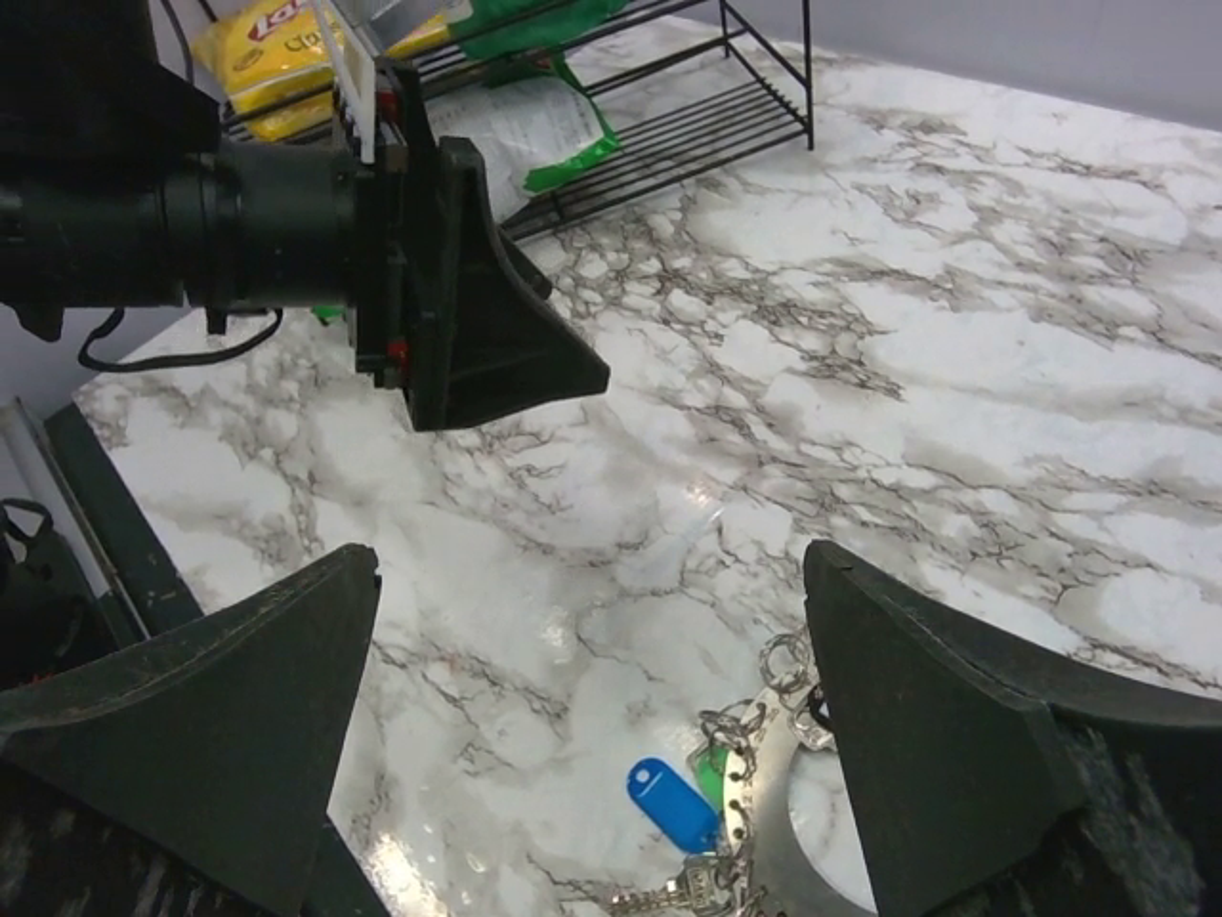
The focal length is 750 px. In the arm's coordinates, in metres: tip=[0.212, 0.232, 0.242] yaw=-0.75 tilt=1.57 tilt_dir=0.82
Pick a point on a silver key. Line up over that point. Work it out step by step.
Silver key: at (694, 883)
Going straight down, the gripper lands at: (714, 842)
Gap right in the picture ~ -0.011 m
Gap up in the picture ~ -0.014 m
Picture right, in the arm's axes = (cos(yaw), sin(yaw)) = (cos(-0.75), sin(-0.75)) = (0.732, -0.682)
Picture up, in the arm's axes = (-sin(yaw), cos(yaw)) = (0.682, 0.732)
Move = gap right * picture right + gap up * picture up = -0.011 * (0.732, -0.682) + (-0.014) * (0.682, 0.732) = (-0.018, -0.003) m
New position = tip + move = (0.212, 0.232) + (-0.018, -0.003) = (0.194, 0.229) m
Distance to move = sqrt((-0.018)**2 + (-0.003)**2) = 0.018 m
Lined up already (within 0.02 m)? 0.018 < 0.02, so yes
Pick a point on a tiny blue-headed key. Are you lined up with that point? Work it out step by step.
Tiny blue-headed key: at (659, 791)
Going straight down, the gripper lands at: (714, 842)
Gap right in the picture ~ -0.023 m
Gap up in the picture ~ 0.022 m
Picture right, in the arm's axes = (cos(yaw), sin(yaw)) = (cos(-0.75), sin(-0.75)) = (0.732, -0.682)
Picture up, in the arm's axes = (-sin(yaw), cos(yaw)) = (0.682, 0.732)
Move = gap right * picture right + gap up * picture up = -0.023 * (0.732, -0.682) + 0.022 * (0.682, 0.732) = (-0.002, 0.032) m
New position = tip + move = (0.212, 0.232) + (-0.002, 0.032) = (0.210, 0.264) m
Distance to move = sqrt((-0.002)**2 + 0.032**2) = 0.032 m
Lined up (within 0.02 m)? 0.032 >= 0.02, so no
